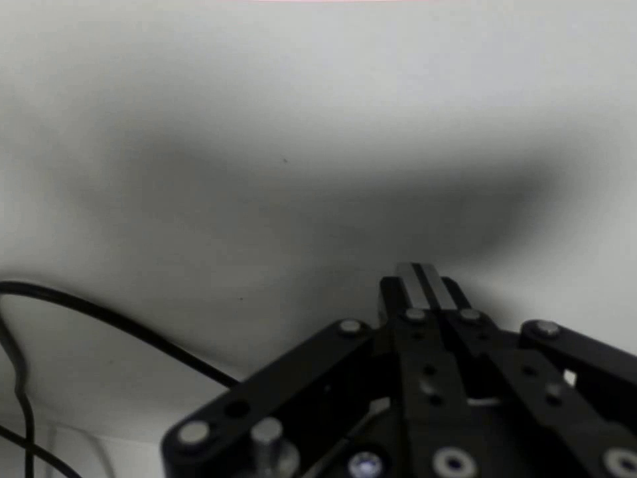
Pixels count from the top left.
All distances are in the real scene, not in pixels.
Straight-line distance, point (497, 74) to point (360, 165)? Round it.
Roughly 5 centimeters.

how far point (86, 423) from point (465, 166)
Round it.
Roughly 44 centimeters.

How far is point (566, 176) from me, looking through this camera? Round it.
Roughly 14 centimeters.

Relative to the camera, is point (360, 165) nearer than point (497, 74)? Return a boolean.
False

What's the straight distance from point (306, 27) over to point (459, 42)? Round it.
Roughly 4 centimeters.

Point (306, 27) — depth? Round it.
Roughly 12 centimeters.

